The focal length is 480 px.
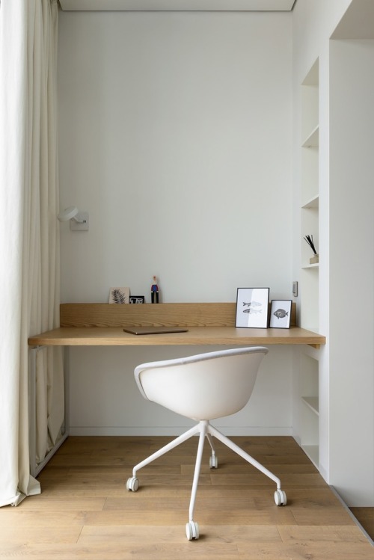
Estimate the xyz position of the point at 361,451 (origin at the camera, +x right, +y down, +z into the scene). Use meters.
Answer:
(0.80, 0.78, 2.20)

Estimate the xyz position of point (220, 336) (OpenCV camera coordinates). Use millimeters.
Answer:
(159, 272, 2307)

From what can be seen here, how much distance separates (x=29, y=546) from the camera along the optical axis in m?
1.74

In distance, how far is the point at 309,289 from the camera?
279 cm

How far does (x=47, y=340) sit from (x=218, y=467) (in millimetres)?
1094

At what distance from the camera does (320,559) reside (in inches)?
65.2

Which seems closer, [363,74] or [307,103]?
[363,74]

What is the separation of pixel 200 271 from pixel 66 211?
0.89 metres

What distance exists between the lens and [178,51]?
9.95 ft

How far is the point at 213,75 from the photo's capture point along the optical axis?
3.04 m

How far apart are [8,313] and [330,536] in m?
1.57

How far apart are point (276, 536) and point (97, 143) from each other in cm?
237

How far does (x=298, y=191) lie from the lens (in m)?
2.89

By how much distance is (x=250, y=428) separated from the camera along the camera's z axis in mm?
3012

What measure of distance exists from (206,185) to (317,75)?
88cm

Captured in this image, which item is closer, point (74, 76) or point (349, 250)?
point (349, 250)

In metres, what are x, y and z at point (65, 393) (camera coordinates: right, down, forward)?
(-0.76, 0.71, 2.99)

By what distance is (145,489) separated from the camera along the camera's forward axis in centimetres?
222

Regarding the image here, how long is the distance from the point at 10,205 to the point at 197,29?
177 cm

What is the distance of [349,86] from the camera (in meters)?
2.22
